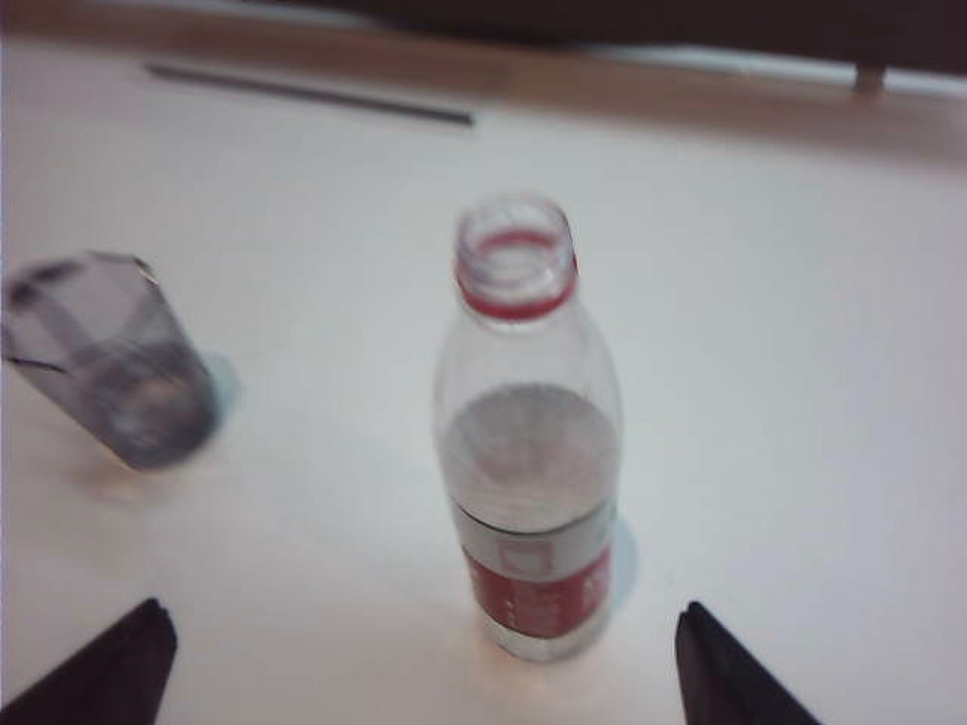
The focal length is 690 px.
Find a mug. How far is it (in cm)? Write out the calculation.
Position in the image: (114, 364)
Endpoints: (47, 262), (166, 466)
Span in the image = √((166 - 47)² + (466 - 262)²) = 236 px
Physical span ≈ 12.9 cm
Distance = focal length · physical span / span in the image = 690 · 12.9 / 236 = 37.7 cm
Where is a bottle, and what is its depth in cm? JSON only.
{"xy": [528, 453], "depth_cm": 20.4}
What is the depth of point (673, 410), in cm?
41.0
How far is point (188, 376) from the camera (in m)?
0.395
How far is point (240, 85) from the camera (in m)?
0.698
